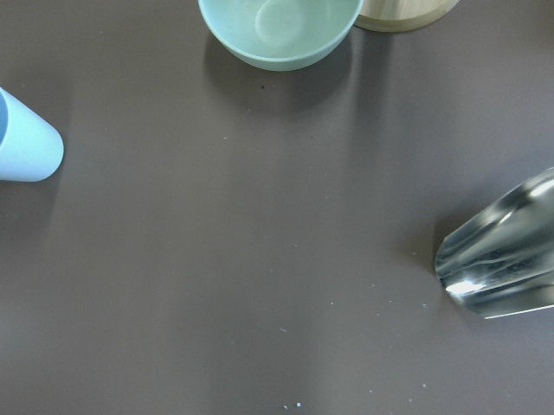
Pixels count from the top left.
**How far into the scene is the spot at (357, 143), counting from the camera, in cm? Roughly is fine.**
35 cm

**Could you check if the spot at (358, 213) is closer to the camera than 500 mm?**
Yes

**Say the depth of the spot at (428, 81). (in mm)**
354 mm

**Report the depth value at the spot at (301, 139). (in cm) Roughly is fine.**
36 cm

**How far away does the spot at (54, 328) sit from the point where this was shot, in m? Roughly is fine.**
0.35 m

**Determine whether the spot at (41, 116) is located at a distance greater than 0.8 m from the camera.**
No

